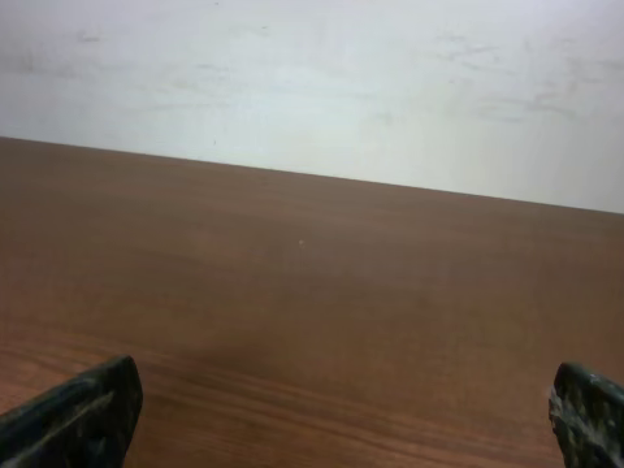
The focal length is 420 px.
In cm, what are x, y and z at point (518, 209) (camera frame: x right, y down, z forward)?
(28.3, -3.3, 55.5)

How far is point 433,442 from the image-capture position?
0.871ft

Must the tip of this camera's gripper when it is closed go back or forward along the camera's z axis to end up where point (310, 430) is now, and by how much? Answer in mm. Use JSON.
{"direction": "forward", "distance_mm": 182}

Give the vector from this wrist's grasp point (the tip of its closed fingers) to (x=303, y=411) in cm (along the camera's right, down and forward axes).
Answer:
(-1.4, 8.6, 19.4)

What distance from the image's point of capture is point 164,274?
430 mm

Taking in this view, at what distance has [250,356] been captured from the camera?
0.334m

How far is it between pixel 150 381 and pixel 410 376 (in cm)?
19.0

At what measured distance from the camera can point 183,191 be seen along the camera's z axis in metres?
0.599

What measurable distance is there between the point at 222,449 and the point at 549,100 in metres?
0.527

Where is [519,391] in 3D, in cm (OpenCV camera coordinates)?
(15.3, 11.7, 29.8)

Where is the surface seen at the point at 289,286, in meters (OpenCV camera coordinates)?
(-0.021, 0.051, 0.411)

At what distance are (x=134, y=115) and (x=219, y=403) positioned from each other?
546 mm

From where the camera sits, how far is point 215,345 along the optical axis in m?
0.345

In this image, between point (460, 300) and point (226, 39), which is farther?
point (226, 39)

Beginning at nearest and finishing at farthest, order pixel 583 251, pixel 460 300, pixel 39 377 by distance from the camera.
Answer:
pixel 39 377
pixel 460 300
pixel 583 251

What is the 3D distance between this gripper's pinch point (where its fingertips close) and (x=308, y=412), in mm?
213

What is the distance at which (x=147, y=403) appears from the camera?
299mm

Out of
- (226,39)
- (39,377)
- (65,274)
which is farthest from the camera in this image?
(226,39)

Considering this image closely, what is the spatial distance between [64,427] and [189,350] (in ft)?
0.917

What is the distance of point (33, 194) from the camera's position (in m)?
0.591

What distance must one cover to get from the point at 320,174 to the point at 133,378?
0.570 meters

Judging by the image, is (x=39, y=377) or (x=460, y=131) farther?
(x=460, y=131)

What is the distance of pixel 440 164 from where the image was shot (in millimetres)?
589

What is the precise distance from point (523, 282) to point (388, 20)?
358mm

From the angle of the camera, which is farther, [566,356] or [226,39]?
[226,39]

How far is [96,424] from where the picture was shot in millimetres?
83

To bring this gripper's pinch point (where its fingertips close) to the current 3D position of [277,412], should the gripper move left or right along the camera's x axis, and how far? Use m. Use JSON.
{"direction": "left", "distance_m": 0.031}
